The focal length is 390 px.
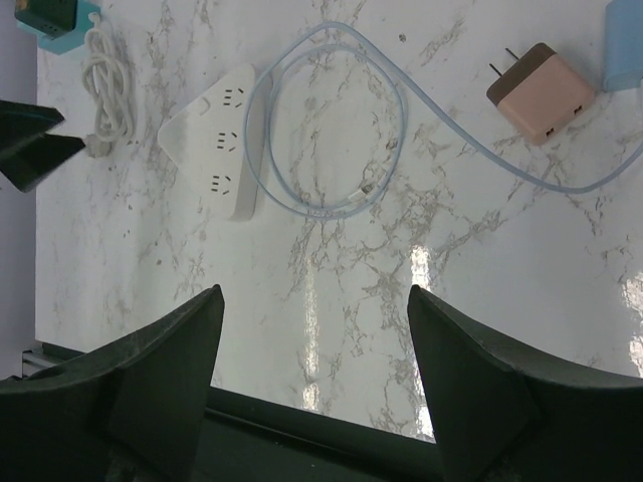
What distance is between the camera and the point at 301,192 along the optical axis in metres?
0.36

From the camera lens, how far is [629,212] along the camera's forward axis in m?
0.22

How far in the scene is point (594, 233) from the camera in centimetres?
23.2

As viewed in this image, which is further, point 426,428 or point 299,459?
point 299,459

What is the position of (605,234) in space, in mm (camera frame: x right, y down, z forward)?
(168, -4, 229)

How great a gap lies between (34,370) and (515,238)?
2.815 ft

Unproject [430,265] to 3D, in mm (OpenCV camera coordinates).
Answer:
(82, 17, 291)

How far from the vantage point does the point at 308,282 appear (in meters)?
0.36

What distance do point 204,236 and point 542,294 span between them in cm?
33.9

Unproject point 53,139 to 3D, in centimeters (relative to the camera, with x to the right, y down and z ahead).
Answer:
(-27.7, -10.7, 40.5)

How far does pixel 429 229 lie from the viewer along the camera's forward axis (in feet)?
0.96

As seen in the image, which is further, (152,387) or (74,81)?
(74,81)

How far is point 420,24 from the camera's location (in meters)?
0.30

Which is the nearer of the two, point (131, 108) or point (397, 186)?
point (397, 186)

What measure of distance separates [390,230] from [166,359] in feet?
0.78

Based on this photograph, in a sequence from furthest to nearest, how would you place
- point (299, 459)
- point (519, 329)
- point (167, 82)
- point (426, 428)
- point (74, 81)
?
point (74, 81) > point (167, 82) > point (299, 459) > point (426, 428) > point (519, 329)

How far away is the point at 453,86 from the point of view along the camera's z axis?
0.929ft

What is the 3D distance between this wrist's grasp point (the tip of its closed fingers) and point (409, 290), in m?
0.17

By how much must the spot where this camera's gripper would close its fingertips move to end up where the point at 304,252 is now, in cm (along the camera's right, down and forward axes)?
(-1.2, -1.1, 21.2)

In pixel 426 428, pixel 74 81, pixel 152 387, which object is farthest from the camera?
pixel 74 81

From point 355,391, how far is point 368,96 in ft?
0.80

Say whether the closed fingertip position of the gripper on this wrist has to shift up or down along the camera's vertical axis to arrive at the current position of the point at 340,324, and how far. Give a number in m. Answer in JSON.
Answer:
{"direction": "down", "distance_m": 0.050}

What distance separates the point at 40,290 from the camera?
0.73m

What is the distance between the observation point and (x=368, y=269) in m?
0.32

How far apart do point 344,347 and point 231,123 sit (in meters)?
0.23

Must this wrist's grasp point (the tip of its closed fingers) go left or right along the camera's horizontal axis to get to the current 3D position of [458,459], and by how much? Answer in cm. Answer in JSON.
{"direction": "right", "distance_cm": 3.6}

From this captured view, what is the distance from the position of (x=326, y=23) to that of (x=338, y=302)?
0.25 meters
